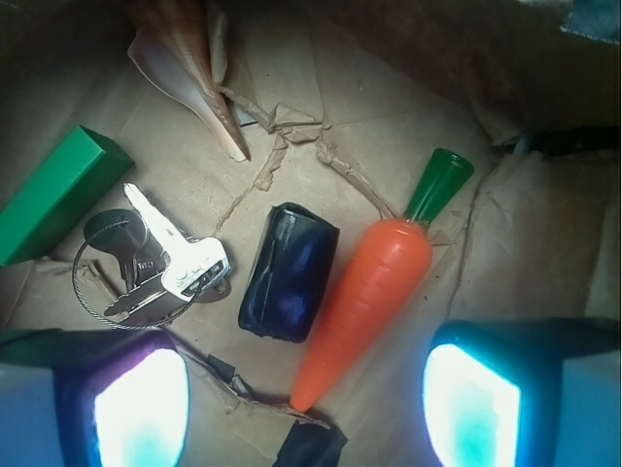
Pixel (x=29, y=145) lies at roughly 5 inches from the camera.
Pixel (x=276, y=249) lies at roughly 4 inches from the camera.
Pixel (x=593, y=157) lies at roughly 4 inches from the camera.
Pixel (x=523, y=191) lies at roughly 5 inches from the camera.
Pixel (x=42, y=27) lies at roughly 4 inches from the camera.
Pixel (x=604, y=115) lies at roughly 3 inches from the camera.
